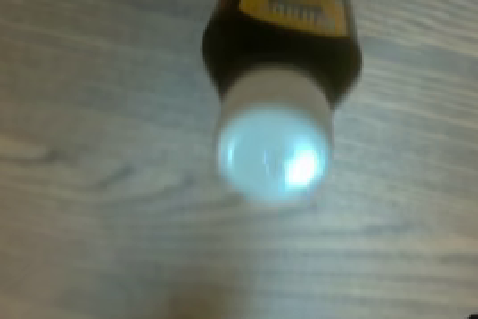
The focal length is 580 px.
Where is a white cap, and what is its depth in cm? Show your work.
Location: (275, 125)
Opposite edges: (273, 66), (273, 202)
Span in the image = 202 - 66 = 136 px
Real span ≈ 3.5 cm
Depth = focal length × real span / span in the image = 580 × 3.5 / 136 = 14.9 cm
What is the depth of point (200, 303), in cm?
33.8
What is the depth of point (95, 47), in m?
0.258
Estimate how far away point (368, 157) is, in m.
0.271
